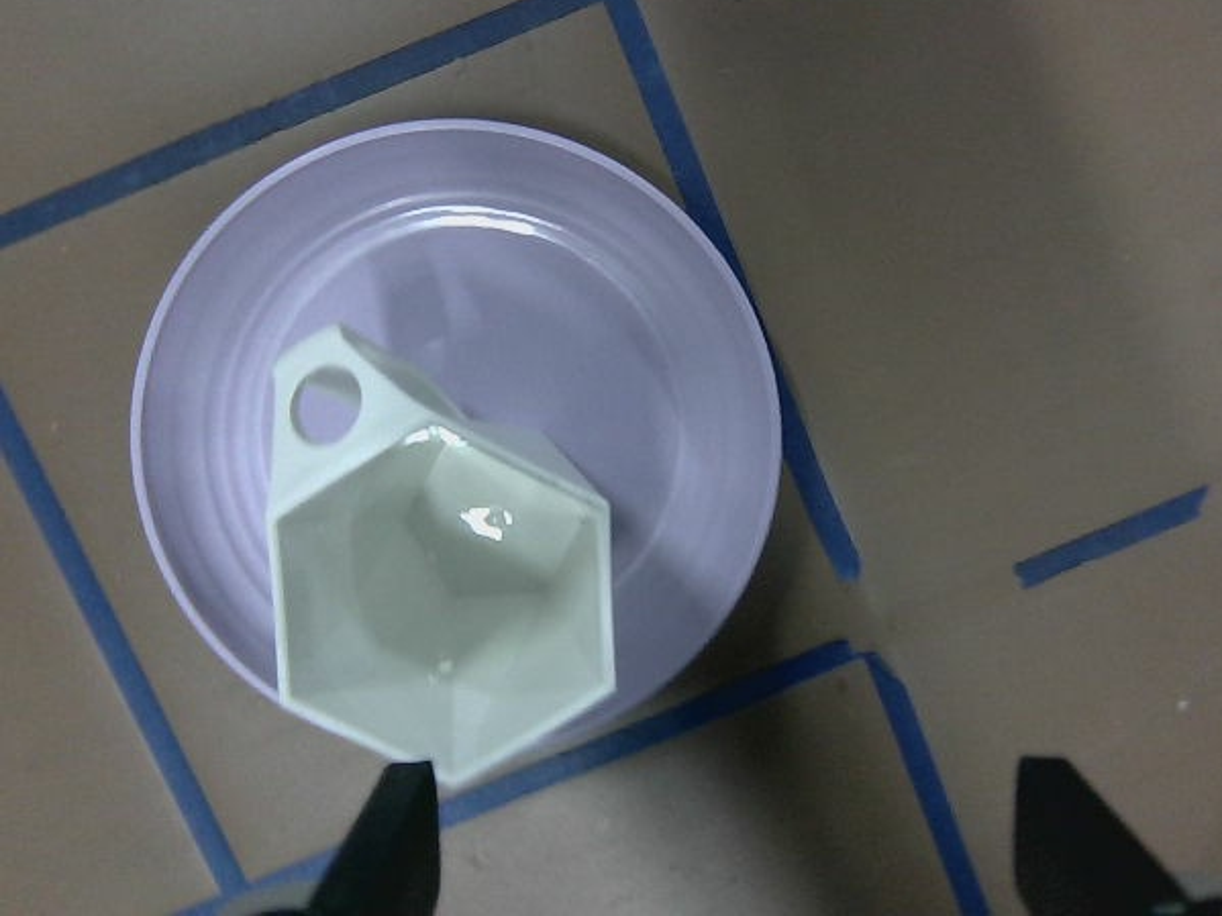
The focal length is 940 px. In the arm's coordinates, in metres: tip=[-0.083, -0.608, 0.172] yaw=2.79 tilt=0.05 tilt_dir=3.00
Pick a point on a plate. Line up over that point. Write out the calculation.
Plate: pixel (500, 253)
Spot straight below the gripper: (671, 552)
Error right in the image ≈ -0.057 m
Error up in the image ≈ 0.102 m
Image right, in the arm's axes = (cos(yaw), sin(yaw)) = (cos(2.79), sin(2.79)) = (-0.939, 0.344)
Image up, in the arm's axes = (-sin(yaw), cos(yaw)) = (-0.344, -0.939)
Move = error right × image right + error up × image up = -0.057 × (-0.939, 0.344) + 0.102 × (-0.344, -0.939) = (0.018, -0.115) m
Target = tip + move = (-0.083, -0.608) + (0.018, -0.115) = (-0.065, -0.723) m
Distance to move = √(0.018² + (-0.115)²) = 0.116 m
Lined up before the move (within 0.02 m)? 0.116 ≥ 0.02, so no
